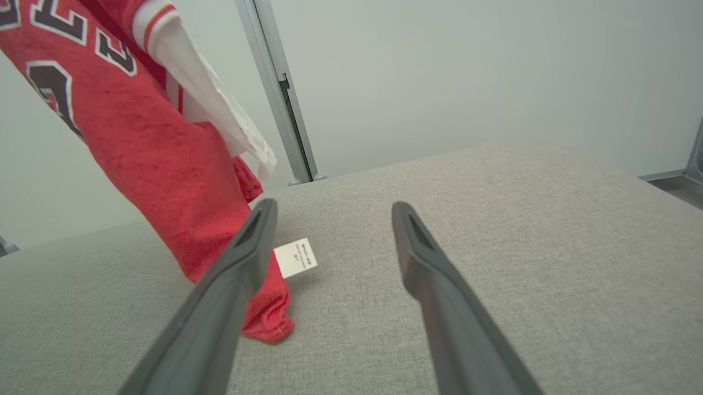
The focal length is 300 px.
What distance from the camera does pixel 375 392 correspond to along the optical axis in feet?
0.58

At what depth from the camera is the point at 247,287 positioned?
0.08 metres

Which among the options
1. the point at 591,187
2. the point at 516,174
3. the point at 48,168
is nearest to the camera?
the point at 591,187

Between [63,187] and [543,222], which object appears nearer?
[543,222]

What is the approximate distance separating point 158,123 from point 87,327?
0.774 feet

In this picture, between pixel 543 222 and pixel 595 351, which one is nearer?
pixel 595 351

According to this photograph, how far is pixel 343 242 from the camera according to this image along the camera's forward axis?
29.7cm

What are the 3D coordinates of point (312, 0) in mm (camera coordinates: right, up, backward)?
(-78, 392, -568)

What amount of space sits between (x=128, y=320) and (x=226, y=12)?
58.7 cm

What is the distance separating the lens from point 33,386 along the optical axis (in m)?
0.21

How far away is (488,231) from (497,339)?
0.23 meters

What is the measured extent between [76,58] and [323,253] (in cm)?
22.8

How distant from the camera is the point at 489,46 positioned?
620 mm

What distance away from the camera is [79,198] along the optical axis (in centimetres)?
76.9

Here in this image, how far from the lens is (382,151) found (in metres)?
0.73

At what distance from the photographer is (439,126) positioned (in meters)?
0.71

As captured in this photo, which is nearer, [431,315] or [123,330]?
[431,315]

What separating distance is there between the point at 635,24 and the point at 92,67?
3.003 feet

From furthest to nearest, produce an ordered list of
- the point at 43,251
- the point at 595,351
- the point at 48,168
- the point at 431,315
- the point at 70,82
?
the point at 48,168 > the point at 43,251 > the point at 595,351 > the point at 70,82 > the point at 431,315

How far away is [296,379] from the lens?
0.19 metres

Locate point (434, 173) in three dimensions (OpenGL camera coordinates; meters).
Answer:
(0.111, 0.032, -0.397)

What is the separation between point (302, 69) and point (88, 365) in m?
0.60

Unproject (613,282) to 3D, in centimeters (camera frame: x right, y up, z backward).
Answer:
(18.6, -6.0, -20.9)
